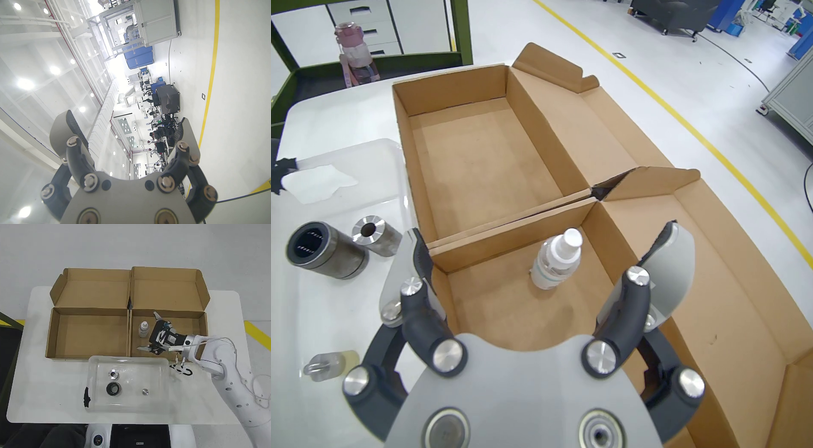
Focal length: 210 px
**Question:** farther from camera: the black-bored bearing seen at x=322, y=252 or the point at x=472, y=189?
**Answer:** I think the point at x=472, y=189.

**Question:** Would the steel bushing seen at x=374, y=235 be farther from the viewpoint than the pink bottle seen at x=355, y=57?
**Answer:** no

**Question:** For the log: distance between the steel bushing seen at x=374, y=235 and the pink bottle seen at x=355, y=57 in millimetres?
**Answer:** About 752 millimetres apart.

**Question:** am i right that the point at x=700, y=328 is further from camera than the small white bottle seen at x=556, y=263
**Answer:** yes

**Question:** Depth estimate for the point at x=629, y=276, please. Give it in millimetres.
**Answer:** Roughly 86 millimetres from the viewpoint.

**Question:** What's the 3D distance the black-bored bearing seen at x=322, y=252 to the point at x=606, y=213 in millimetres?
**Answer:** The distance is about 316 millimetres.

**Question:** Give the depth of the point at x=606, y=213 relative to the camera. Give it in millimetres.
**Answer:** I'd estimate 259 millimetres.

